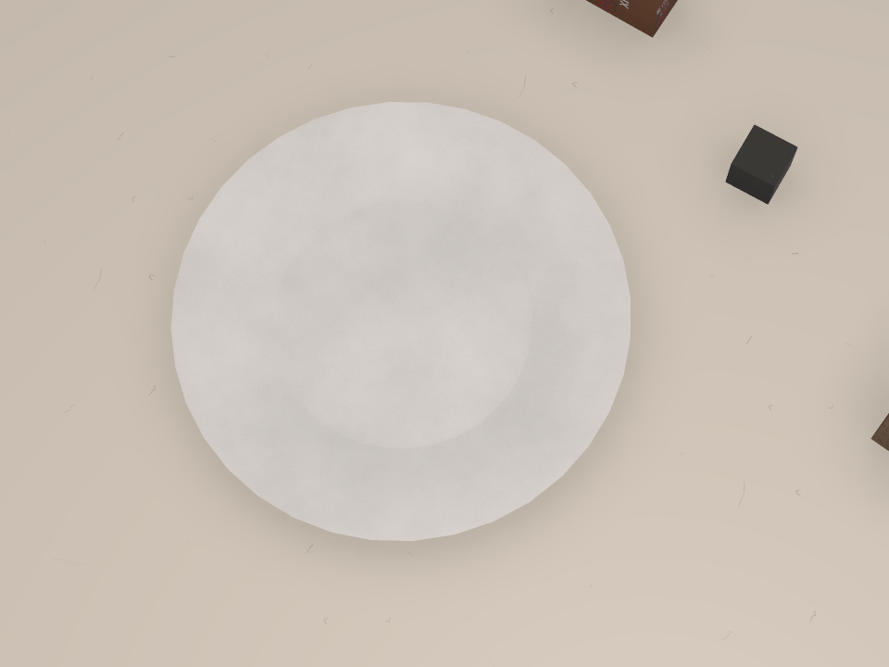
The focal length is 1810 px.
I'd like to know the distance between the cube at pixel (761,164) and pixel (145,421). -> About 32.6 cm.
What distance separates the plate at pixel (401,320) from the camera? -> About 88.8 cm.
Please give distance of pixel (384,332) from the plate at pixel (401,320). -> About 1.0 cm.
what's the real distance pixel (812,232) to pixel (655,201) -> About 7.9 cm.
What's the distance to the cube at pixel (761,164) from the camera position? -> About 88.5 cm.
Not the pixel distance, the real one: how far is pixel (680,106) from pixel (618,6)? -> About 6.0 cm.
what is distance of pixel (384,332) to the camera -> About 88.7 cm.
